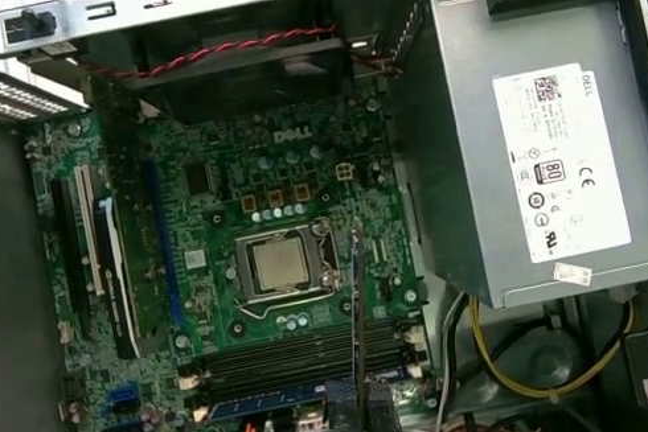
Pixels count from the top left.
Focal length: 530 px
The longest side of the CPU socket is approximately six centimetres.
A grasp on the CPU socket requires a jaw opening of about four centimetres.
